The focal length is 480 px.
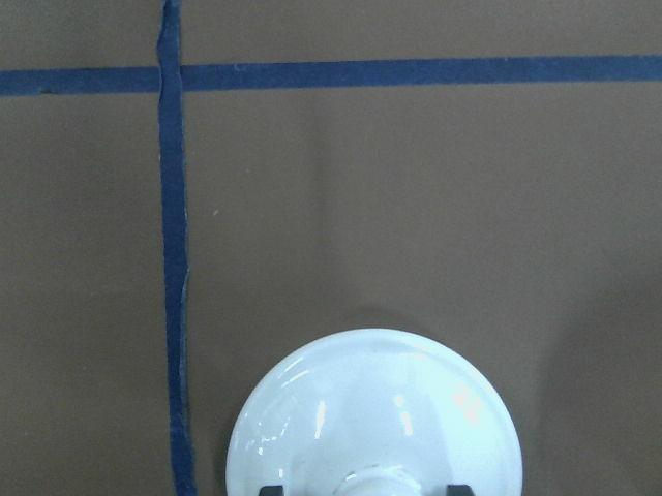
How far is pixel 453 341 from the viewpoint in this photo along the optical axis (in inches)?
7.38

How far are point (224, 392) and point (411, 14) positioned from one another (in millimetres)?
162

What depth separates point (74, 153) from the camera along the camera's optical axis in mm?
184

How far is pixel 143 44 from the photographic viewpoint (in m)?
0.182

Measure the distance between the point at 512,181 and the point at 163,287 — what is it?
5.54 inches

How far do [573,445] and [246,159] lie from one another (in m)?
0.171

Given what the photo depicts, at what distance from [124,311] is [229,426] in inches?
2.40

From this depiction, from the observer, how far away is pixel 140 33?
7.15 inches

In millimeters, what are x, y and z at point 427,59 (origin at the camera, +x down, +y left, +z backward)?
(-72, -36, -181)

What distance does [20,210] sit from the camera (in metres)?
0.186

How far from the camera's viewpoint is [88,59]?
7.18 inches

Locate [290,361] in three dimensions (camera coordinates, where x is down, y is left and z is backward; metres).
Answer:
(0.041, 0.015, -0.177)

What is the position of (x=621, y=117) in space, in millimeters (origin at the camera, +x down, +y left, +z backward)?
(-51, -110, -182)

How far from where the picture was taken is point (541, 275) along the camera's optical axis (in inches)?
7.31

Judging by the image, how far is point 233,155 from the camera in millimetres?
184

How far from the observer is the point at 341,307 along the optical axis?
0.187 m

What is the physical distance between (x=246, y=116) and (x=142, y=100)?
0.132 ft

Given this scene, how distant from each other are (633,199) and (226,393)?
0.574 feet
